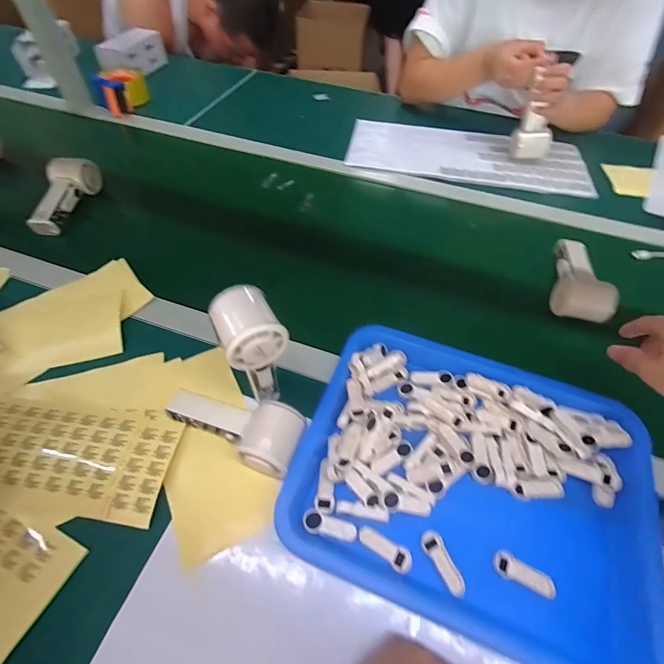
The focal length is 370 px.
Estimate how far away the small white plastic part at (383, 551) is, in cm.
33.7
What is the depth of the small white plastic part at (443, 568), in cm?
33.1
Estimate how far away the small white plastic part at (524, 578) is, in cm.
32.9
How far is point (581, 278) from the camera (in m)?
0.499
